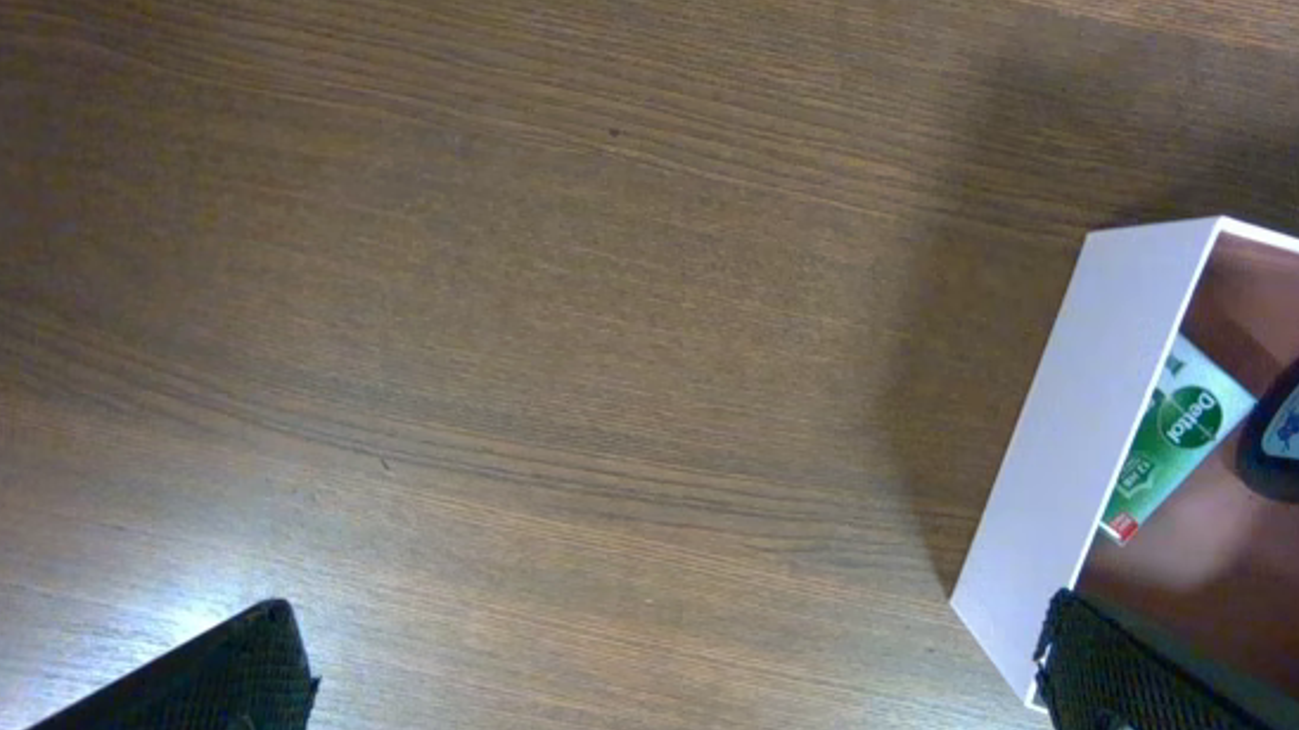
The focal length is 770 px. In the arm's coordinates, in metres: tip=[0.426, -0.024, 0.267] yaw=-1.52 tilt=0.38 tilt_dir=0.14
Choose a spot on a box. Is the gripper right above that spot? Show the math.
Box: pixel (1060, 472)
Spot straight below the gripper: (705, 391)
Offset right in the image ≈ 0.145 m
Offset up in the image ≈ -0.025 m
Image right, in the arm's axes = (cos(yaw), sin(yaw)) = (cos(-1.52), sin(-1.52)) = (0.051, -0.999)
Image up, in the arm's axes = (-sin(yaw), cos(yaw)) = (0.999, 0.051)
Move = offset right × image right + offset up × image up = 0.145 × (0.051, -0.999) + (-0.025) × (0.999, 0.051) = (-0.018, -0.146) m
Target = tip + move = (0.426, -0.024) + (-0.018, -0.146) = (0.408, -0.170) m
Length of the move = √((-0.018)² + (-0.146)²) = 0.147 m
Lined up (within 0.02 m)? 0.147 ≥ 0.02, so no
